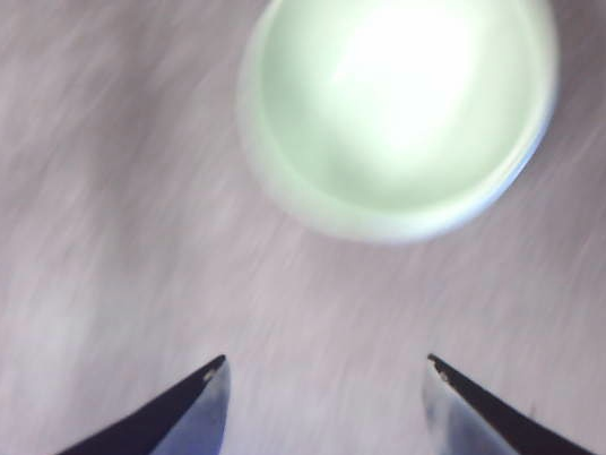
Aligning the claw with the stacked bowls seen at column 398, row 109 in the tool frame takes 0.043 m right and 0.051 m up.
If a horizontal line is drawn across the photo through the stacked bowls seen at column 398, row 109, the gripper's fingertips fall below it.
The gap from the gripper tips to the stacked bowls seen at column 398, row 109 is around 0.216 m.
